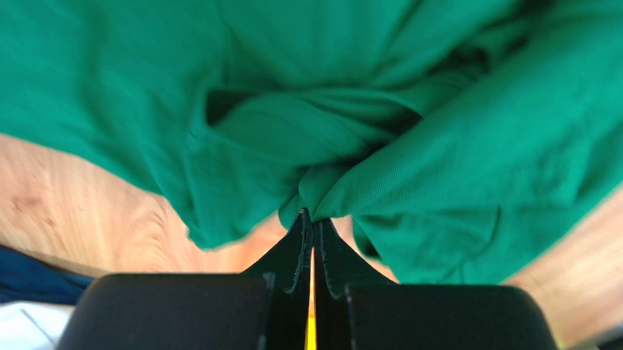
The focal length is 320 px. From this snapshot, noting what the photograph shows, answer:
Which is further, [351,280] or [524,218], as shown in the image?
[524,218]

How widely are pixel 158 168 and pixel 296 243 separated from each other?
110mm

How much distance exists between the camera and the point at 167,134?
0.537ft

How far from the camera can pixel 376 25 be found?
12.6cm

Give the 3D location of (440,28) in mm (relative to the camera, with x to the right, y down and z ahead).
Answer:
(50, -60, 127)

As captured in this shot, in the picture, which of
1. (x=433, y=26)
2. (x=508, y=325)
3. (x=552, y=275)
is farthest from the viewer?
(x=552, y=275)

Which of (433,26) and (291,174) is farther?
(291,174)

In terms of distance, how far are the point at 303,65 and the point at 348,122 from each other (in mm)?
33

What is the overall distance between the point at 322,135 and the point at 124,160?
0.115 meters

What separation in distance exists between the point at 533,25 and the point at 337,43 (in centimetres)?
7.8

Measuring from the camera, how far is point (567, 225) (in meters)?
0.166

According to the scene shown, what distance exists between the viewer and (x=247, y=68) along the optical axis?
0.474 ft

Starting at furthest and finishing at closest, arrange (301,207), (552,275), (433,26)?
1. (552,275)
2. (301,207)
3. (433,26)

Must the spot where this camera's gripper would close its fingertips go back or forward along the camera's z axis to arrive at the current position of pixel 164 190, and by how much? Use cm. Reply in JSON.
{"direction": "forward", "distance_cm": 2.9}

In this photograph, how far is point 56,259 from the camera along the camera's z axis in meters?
0.253

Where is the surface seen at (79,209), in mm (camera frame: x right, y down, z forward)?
(-162, 22, 214)

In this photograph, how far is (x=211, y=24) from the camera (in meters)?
0.134

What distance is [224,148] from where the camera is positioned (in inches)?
6.25

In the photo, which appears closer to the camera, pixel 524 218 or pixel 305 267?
pixel 305 267

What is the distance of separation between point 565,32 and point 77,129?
8.94 inches

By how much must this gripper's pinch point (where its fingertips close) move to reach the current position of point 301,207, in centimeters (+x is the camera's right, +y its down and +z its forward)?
(-0.6, -0.5, 0.3)

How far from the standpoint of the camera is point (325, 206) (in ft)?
0.451

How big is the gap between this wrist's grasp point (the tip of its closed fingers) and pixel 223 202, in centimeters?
5.7

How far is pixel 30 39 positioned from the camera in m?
0.139

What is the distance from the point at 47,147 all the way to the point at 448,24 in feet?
0.701

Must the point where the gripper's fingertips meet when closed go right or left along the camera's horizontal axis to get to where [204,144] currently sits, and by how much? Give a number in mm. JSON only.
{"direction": "left", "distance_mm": 56}

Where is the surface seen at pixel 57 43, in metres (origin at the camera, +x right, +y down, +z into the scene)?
(-0.116, -0.060, 0.140)
